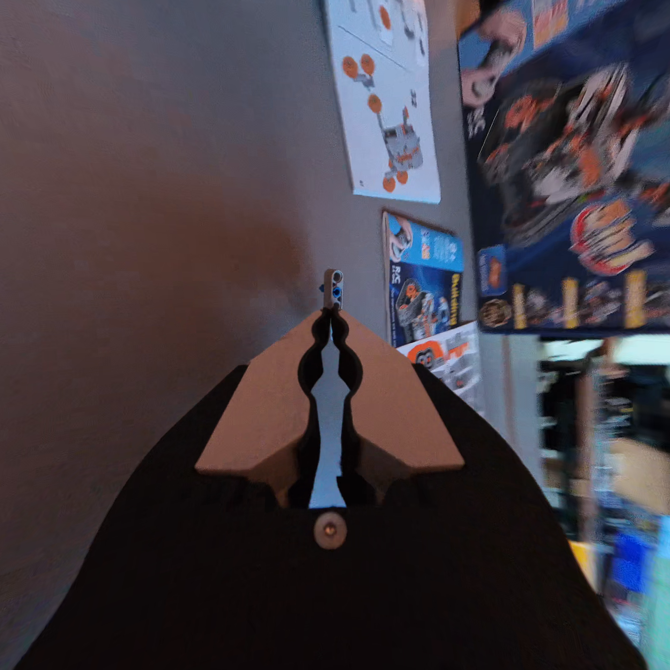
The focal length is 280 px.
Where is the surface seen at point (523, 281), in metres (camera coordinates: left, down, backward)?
(-0.198, -0.056, -0.295)

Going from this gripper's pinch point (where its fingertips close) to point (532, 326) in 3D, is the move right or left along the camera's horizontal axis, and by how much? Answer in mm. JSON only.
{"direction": "right", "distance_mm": 211}

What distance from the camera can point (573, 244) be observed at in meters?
0.260

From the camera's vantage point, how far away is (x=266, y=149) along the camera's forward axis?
151 mm

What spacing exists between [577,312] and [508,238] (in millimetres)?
98

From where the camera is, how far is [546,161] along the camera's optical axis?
26.3cm

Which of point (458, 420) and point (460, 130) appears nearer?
point (458, 420)

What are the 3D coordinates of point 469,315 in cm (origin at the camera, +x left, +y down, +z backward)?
(-15.6, -2.3, -32.5)

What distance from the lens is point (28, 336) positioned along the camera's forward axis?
3.65 inches

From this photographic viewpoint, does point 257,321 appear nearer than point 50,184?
No

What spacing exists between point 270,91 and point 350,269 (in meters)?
0.107

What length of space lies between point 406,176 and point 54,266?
0.236 meters

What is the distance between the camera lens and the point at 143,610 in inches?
1.64

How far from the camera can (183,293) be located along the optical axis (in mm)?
124

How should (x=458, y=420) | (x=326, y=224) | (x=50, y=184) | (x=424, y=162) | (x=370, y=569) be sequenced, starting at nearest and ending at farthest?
(x=370, y=569) → (x=458, y=420) → (x=50, y=184) → (x=326, y=224) → (x=424, y=162)

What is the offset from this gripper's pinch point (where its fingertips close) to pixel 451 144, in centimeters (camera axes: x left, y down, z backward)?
(-12.1, -18.3, -13.7)

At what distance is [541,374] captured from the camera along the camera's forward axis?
1885mm

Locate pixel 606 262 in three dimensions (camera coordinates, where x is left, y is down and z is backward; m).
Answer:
(-0.238, -0.063, -0.246)

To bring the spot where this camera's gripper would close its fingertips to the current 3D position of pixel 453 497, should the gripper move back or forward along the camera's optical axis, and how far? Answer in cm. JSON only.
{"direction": "back", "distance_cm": 9.5}

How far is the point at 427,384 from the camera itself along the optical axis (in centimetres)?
8.8

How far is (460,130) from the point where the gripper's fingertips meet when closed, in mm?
292

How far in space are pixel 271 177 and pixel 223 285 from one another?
0.067 meters

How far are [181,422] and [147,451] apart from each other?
5.8 cm

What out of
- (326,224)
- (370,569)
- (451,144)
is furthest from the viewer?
(451,144)

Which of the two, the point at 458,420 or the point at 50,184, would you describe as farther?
the point at 50,184

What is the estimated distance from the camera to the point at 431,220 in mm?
266

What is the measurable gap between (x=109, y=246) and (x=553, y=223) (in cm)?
34.3
